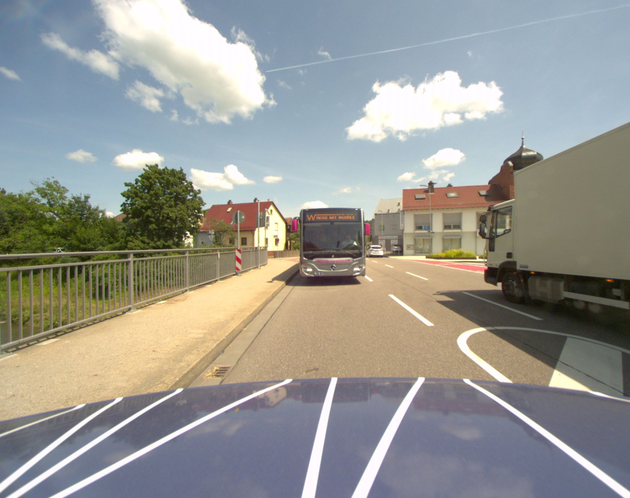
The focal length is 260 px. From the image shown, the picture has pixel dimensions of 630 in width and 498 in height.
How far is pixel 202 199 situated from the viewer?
34360 millimetres

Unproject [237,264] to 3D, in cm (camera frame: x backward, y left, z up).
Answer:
(-1201, 345, -69)

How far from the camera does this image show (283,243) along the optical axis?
1861 inches

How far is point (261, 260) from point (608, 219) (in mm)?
15485

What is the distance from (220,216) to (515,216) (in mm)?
45030

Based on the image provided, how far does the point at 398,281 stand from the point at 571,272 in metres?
7.04

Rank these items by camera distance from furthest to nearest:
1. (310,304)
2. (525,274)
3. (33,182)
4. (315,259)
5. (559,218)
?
(33,182) > (315,259) > (310,304) > (525,274) > (559,218)

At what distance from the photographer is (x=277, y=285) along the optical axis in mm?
10120

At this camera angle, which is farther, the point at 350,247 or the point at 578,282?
the point at 350,247

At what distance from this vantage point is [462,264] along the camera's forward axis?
18.9 m

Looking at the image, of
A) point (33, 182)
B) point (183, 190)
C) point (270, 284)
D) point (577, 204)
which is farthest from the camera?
point (33, 182)

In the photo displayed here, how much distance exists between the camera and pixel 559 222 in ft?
13.9

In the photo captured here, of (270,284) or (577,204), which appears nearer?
(577,204)

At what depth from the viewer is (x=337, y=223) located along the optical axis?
9912 millimetres

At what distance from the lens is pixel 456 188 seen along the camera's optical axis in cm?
3398

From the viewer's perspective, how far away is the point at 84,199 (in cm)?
3718

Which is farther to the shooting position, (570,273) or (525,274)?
(525,274)

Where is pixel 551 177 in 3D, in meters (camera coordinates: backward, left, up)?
(-4.39, -4.36, 1.30)

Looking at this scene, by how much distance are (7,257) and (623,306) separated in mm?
69040

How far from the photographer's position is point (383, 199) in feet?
197

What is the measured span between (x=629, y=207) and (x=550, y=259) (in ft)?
4.94

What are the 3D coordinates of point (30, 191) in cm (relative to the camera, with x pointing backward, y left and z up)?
(-3530, 3546, 712)

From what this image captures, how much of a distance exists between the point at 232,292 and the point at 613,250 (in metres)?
8.89
